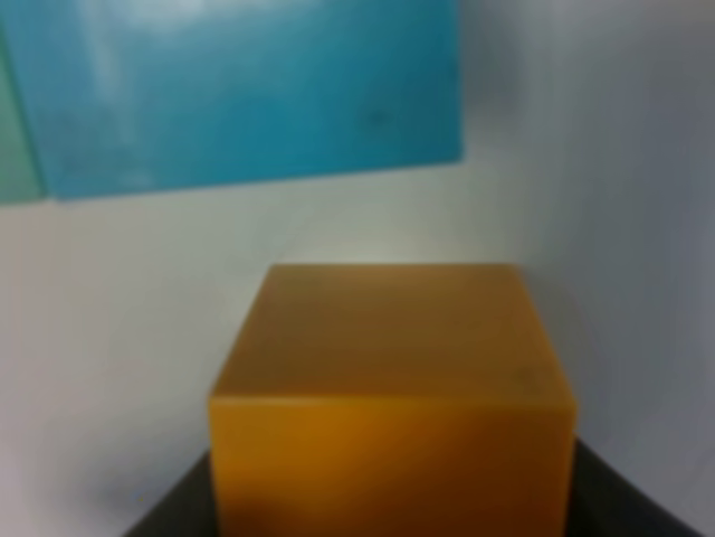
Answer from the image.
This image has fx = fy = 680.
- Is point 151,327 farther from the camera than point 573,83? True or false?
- True.
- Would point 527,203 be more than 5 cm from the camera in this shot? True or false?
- True.
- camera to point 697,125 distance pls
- Maybe 10.4 cm.
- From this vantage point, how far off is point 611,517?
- It's about 10.4 cm away.
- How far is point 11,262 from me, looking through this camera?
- Looks like 11.8 cm.
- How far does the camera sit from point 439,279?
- Depth: 11.6 cm.
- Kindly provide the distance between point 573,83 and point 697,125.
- That's roughly 2.0 cm.
